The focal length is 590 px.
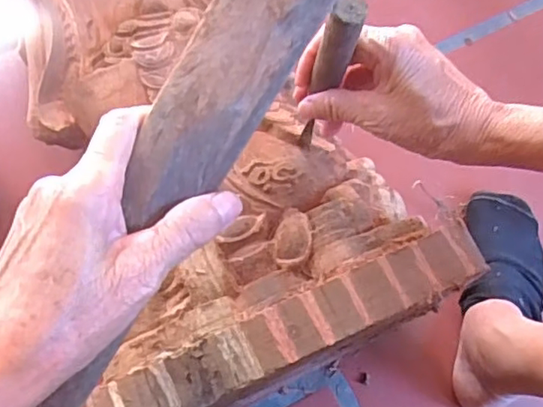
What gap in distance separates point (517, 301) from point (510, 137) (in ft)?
0.957

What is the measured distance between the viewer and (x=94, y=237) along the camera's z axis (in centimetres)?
24.6

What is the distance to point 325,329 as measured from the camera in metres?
0.407

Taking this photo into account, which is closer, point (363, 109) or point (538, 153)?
point (538, 153)

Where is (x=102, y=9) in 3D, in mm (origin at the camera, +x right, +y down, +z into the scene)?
(-165, -189, 584)

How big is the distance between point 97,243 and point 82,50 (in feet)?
1.232

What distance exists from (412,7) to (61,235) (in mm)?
638

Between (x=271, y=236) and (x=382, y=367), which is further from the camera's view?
(x=382, y=367)

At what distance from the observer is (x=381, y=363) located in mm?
610

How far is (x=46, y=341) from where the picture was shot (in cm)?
23.1

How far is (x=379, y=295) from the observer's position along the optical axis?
1.352 feet

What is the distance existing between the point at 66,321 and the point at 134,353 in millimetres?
196

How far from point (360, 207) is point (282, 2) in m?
0.218

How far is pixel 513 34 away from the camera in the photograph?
0.732 m

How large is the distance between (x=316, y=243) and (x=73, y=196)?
0.756ft

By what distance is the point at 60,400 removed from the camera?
27.7 cm

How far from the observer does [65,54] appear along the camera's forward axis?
0.562m

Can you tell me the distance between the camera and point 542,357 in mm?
452

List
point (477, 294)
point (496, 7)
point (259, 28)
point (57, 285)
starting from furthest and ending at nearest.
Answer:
point (496, 7) → point (477, 294) → point (259, 28) → point (57, 285)

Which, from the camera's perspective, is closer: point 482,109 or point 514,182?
point 482,109

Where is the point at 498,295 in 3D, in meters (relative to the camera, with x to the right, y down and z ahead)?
(0.222, 0.090, 0.570)

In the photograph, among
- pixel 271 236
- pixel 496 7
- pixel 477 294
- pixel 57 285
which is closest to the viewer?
pixel 57 285

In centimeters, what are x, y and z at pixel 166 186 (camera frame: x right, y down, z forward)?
(-4.8, -0.8, 27.2)
